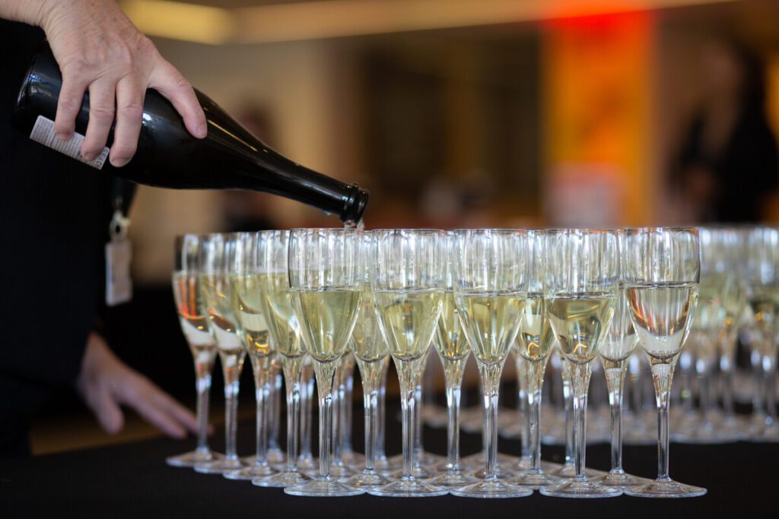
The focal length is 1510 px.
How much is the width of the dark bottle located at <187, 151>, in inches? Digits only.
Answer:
3.2
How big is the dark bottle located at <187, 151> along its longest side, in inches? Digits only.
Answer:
12.0
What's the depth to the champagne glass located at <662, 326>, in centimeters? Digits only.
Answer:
114.5
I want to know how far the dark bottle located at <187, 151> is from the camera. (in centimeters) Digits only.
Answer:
127.0
